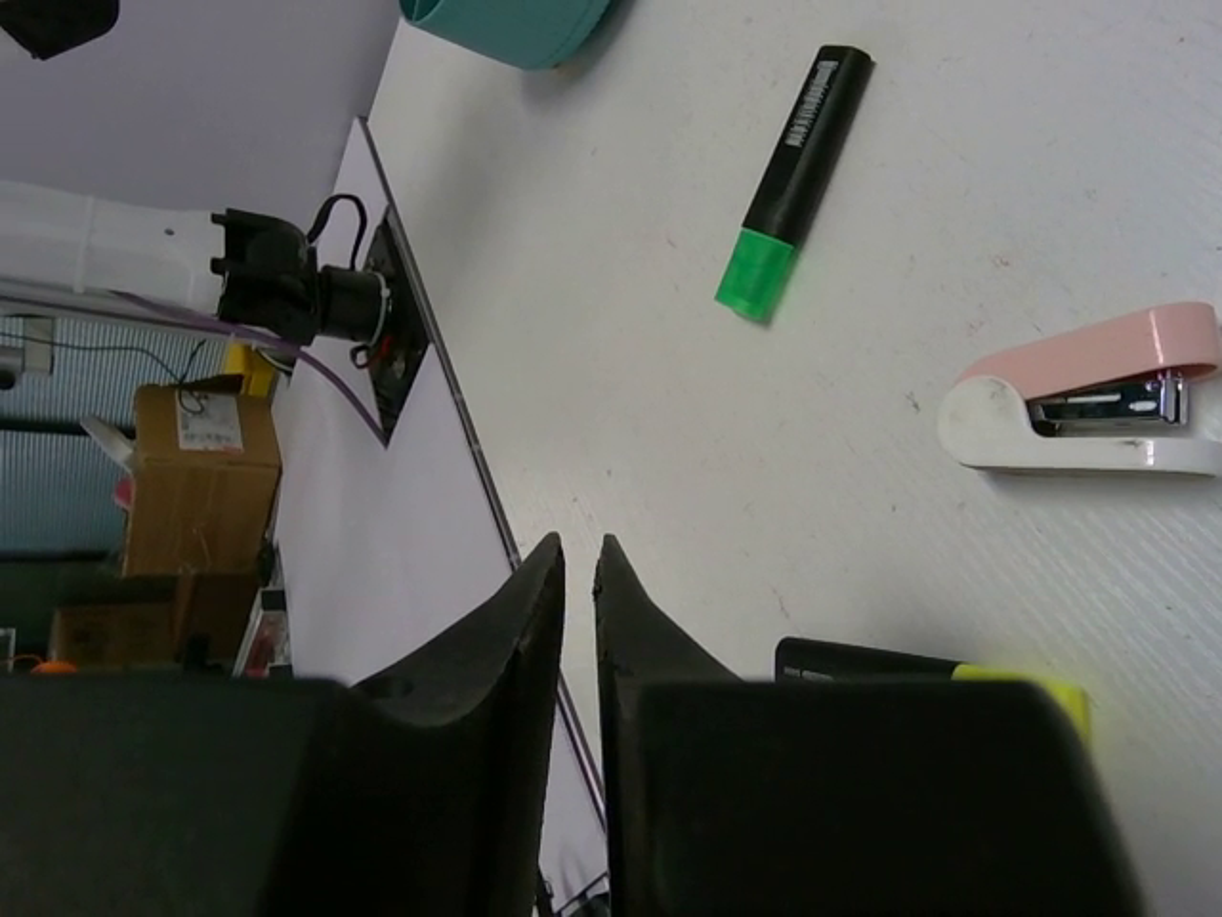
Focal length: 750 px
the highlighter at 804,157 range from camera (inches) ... 11.3
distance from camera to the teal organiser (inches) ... 16.2
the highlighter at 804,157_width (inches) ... 0.9
